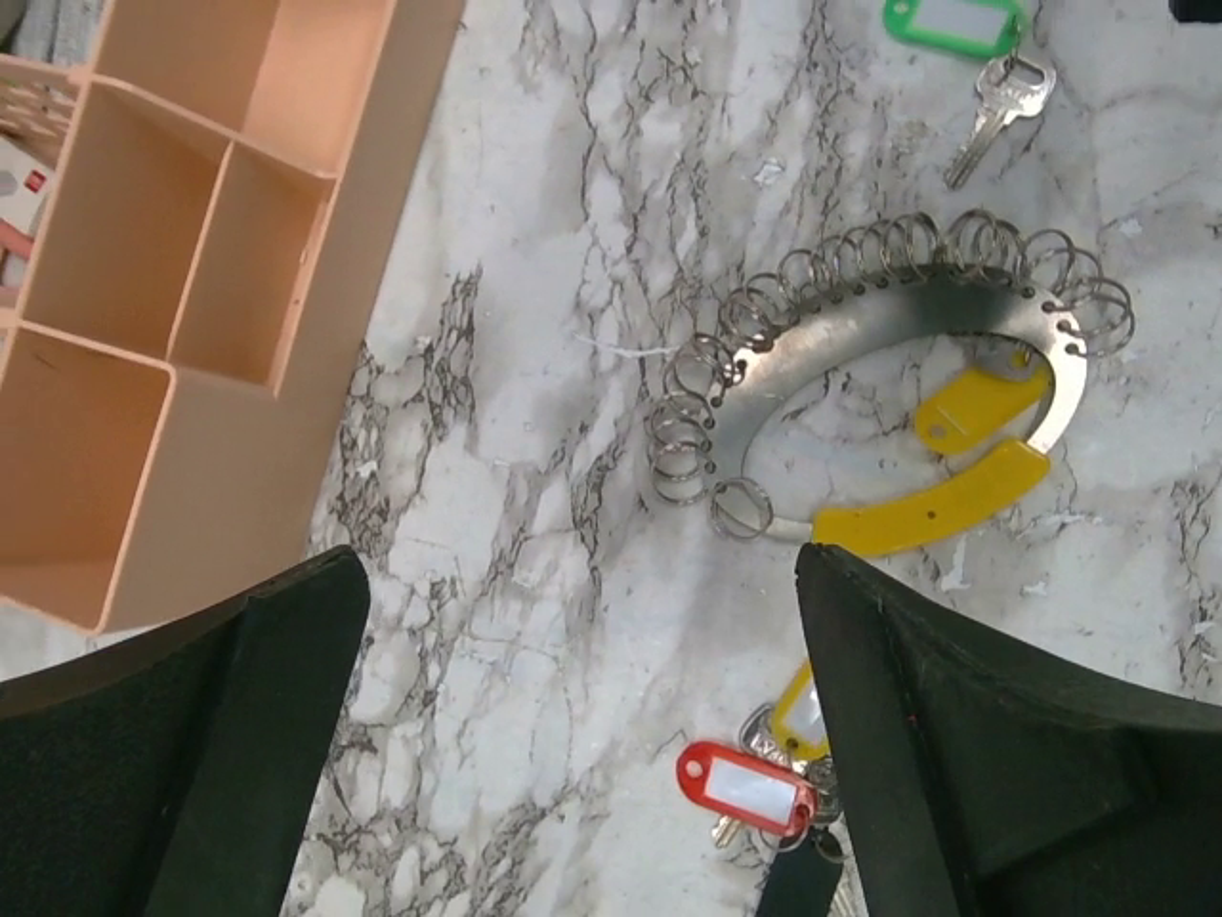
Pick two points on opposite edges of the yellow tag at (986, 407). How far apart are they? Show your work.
True span ~ 2.2 cm
Edge pixels: (962, 375), (1001, 427)
Span in pixels = sqrt((1001 - 962)**2 + (427 - 375)**2) = 65 px
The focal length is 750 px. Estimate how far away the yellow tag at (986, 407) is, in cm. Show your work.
Depth = focal length * true span / span in pixels = 750 * 2.2 / 65 = 25.4 cm
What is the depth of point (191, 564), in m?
0.245
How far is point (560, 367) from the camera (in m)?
0.286
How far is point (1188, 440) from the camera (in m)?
0.242
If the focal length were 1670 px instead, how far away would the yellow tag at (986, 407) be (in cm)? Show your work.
Depth = focal length * true span / span in pixels = 1670 * 2.2 / 65 = 56.5 cm
